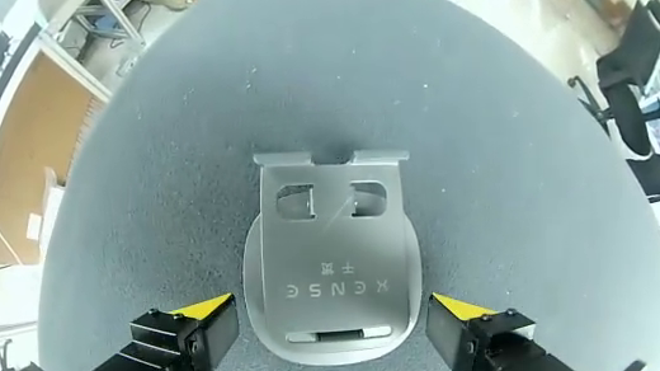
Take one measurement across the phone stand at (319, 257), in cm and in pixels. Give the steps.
True size ≈ 8.6 cm
Edges: (243, 261), (420, 254)
Apparent size = √((420 - 243)² + (261 - 254)²) = 177 px
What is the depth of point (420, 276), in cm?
12.5
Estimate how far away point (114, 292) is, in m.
0.11
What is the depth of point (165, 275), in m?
0.12
